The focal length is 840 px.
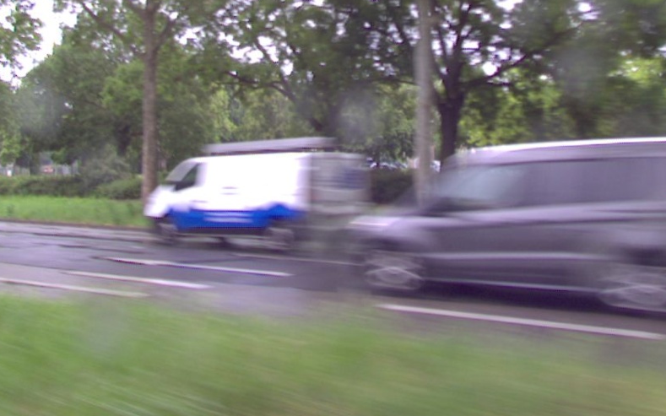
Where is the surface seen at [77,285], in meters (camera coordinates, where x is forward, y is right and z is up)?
(11.61, -3.51, -1.03)

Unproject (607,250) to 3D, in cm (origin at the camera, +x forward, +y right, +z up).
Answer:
(864, 280, -41)

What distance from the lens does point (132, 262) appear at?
51.1 feet

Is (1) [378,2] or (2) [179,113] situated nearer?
(1) [378,2]

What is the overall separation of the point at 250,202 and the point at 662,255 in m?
9.85

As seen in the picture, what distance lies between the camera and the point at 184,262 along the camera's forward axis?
49.8 feet

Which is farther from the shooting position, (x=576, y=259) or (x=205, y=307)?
(x=205, y=307)

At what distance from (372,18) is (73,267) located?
14.5 m

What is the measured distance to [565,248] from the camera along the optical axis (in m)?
8.92

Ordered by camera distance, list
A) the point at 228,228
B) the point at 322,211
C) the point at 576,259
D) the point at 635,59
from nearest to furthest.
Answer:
the point at 576,259 < the point at 322,211 < the point at 228,228 < the point at 635,59

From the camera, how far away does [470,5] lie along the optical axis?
3174 cm

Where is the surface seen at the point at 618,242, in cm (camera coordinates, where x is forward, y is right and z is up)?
(855, 288, -33)

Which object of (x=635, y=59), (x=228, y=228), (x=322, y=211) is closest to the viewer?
(x=322, y=211)

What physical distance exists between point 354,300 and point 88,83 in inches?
1431

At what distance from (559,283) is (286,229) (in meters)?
7.98

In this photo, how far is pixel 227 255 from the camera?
1698 centimetres

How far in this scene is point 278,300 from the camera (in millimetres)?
16423

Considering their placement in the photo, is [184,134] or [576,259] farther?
[184,134]

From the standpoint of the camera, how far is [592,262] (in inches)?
344

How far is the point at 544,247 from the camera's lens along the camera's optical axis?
9033mm

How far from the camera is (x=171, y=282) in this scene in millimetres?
11946

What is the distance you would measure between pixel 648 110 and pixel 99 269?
1608 cm

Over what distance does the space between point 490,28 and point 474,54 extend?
3.74 feet
